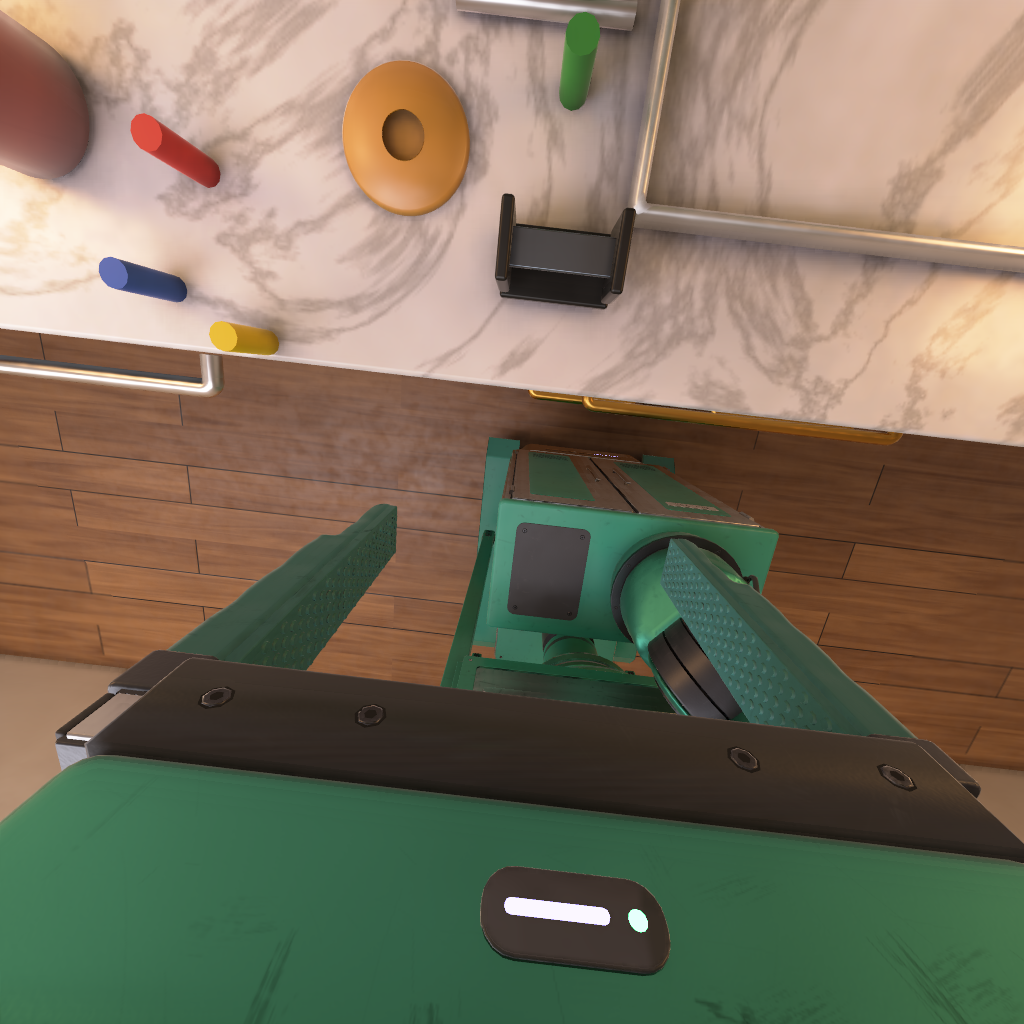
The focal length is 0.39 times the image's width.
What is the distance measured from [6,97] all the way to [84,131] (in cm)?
5.9

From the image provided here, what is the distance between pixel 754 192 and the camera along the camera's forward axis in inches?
14.89

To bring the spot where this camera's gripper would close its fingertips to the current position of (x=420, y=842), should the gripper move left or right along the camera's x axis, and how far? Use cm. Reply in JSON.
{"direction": "left", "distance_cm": 2.0}

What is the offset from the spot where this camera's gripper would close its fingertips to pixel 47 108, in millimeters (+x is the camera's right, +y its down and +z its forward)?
(-380, -338, 138)

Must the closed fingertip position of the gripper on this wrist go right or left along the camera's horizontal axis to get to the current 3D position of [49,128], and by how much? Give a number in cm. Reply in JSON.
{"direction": "left", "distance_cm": 38.5}

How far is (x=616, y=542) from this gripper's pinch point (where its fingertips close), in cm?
43.7

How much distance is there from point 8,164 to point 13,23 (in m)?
0.097

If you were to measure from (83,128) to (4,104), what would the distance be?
2.32 inches

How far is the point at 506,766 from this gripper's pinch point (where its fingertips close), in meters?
0.148

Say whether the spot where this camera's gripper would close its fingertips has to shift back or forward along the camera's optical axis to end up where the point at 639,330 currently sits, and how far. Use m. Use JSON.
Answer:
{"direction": "forward", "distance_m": 0.206}

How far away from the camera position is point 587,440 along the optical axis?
1347 mm

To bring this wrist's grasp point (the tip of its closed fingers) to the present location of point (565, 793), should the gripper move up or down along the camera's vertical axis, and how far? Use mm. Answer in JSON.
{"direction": "down", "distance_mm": 22}

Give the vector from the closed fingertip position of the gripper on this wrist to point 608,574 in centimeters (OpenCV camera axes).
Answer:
(13.2, 7.6, 42.7)

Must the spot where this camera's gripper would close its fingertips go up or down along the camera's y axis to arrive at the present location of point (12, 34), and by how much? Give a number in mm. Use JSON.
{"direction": "up", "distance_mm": 371}

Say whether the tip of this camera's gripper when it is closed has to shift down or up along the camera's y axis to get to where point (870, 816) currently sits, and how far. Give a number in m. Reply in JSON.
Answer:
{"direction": "down", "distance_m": 0.027}

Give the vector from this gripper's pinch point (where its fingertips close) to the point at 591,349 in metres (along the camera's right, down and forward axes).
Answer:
(0.068, -0.174, 0.212)

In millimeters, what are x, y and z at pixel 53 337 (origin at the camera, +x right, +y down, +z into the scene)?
(-1386, -527, 1308)

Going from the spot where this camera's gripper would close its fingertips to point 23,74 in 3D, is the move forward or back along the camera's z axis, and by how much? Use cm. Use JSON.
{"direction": "forward", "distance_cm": 11.8}

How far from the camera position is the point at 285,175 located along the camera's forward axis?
1.265 ft

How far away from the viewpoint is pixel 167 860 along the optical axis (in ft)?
0.148
